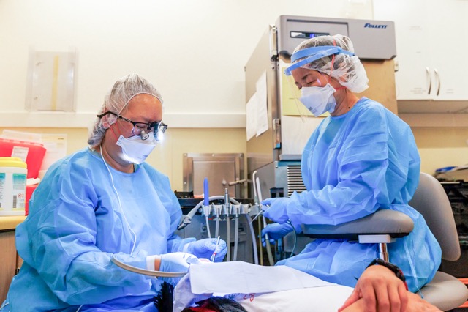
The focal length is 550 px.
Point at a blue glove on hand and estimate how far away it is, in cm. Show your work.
Pixel: (208, 249)
Opposite edges: (183, 248), (227, 250)
Apparent size = √((227 - 183)² + (250 - 248)²) = 44 px
Actual size ≈ 12.4 cm
Distance from the camera = focal length · actual size / apparent size = 550 · 12.4 / 44 = 155.0 cm
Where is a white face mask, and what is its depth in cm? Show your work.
Pixel: (137, 147)
Opposite edges: (122, 149), (155, 146)
Apparent size = √((155 - 122)² + (149 - 146)²) = 33 px
Actual size ≈ 9.8 cm
Distance from the camera = focal length · actual size / apparent size = 550 · 9.8 / 33 = 163.3 cm
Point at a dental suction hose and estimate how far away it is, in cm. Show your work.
Pixel: (147, 271)
Opposite edges: (110, 259), (186, 273)
Apparent size = √((186 - 110)² + (273 - 259)²) = 77 px
Actual size ≈ 18.4 cm
Distance from the camera = focal length · actual size / apparent size = 550 · 18.4 / 77 = 131.4 cm
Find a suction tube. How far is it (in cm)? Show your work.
Pixel: (265, 225)
Opposite edges: (257, 178), (271, 264)
Apparent size = √((271 - 257)² + (264 - 178)²) = 87 px
Actual size ≈ 29.8 cm
Distance from the camera = focal length · actual size / apparent size = 550 · 29.8 / 87 = 188.4 cm
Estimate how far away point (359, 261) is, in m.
1.468
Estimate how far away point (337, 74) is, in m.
1.729
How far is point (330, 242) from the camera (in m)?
1.586
